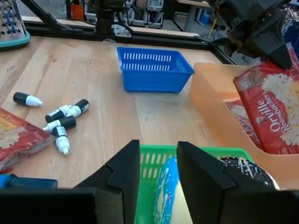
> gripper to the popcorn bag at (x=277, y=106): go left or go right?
right
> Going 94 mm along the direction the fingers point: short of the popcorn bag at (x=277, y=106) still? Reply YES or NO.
YES
